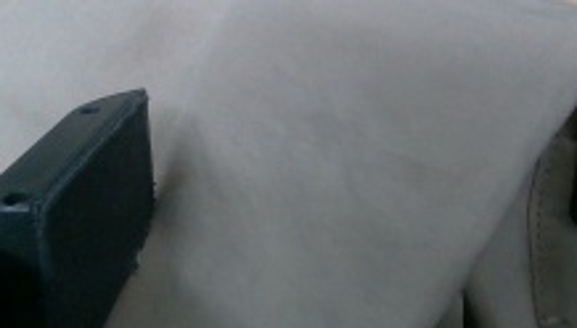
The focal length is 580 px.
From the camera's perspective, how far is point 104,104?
0.086 m

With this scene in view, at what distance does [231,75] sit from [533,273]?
0.056 meters

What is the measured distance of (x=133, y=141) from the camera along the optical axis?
0.278 feet

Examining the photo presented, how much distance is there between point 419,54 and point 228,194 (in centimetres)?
3.7

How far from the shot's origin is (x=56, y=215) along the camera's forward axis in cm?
6.4

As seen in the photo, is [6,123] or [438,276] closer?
[438,276]

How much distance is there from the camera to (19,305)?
65mm

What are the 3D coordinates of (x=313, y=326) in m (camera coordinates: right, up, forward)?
(0.003, -0.022, 0.080)

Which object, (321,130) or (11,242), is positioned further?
(321,130)

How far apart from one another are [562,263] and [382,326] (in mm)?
31

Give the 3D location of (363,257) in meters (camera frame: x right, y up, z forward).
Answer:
(0.011, -0.013, 0.082)

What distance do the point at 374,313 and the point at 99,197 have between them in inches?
1.54

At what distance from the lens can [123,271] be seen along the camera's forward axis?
0.270 feet

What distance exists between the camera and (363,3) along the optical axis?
91mm

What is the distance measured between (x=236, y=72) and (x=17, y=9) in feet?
0.149

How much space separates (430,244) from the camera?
7.9 centimetres

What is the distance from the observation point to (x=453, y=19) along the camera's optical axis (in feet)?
0.279

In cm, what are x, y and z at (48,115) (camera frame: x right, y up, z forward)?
(-4.1, 0.9, 10.0)

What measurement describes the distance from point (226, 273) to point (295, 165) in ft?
0.062

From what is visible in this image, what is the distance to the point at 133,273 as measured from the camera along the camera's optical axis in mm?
88
